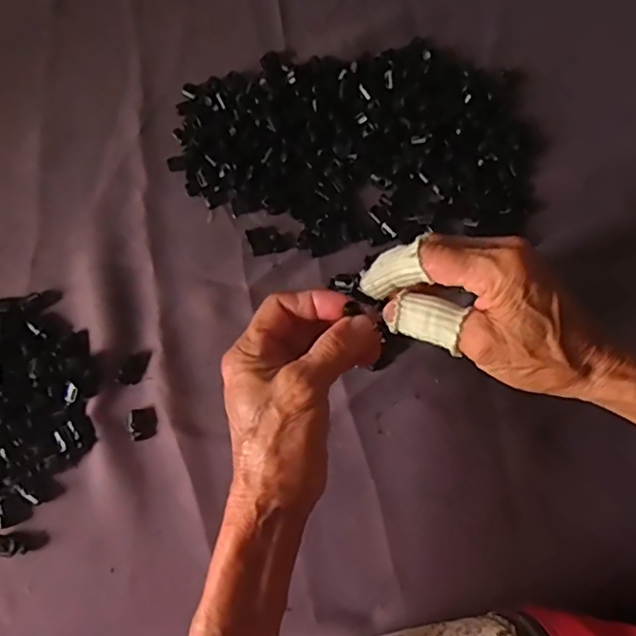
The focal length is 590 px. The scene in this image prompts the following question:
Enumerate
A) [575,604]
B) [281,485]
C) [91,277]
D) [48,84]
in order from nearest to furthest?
1. [281,485]
2. [575,604]
3. [91,277]
4. [48,84]

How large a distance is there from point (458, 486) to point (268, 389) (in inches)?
6.84

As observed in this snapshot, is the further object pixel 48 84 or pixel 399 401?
pixel 48 84

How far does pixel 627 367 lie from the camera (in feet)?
0.939

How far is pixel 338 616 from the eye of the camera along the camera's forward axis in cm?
36.7

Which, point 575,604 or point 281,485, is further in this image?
point 575,604

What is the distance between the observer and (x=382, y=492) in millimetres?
391

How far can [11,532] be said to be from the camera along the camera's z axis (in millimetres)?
381

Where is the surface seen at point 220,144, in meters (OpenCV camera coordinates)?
(-0.073, -0.131, 0.448)

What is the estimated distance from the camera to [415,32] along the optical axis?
19.22 inches

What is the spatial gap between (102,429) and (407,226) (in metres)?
0.257

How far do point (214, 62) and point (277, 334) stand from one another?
279 millimetres

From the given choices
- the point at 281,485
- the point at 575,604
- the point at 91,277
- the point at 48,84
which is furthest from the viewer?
the point at 48,84

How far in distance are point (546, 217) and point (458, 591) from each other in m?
0.272

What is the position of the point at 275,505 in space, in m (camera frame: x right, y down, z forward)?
(-0.021, 0.091, 0.288)

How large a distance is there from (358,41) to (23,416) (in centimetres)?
38.1

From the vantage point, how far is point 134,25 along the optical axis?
19.42 inches

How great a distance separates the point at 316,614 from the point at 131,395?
0.186 metres

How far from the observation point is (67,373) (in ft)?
1.322

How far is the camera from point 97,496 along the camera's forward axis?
39.1 cm

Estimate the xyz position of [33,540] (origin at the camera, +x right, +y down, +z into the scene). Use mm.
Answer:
(-182, 143, 380)

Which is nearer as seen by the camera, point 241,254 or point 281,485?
point 281,485

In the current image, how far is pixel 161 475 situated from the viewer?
393mm
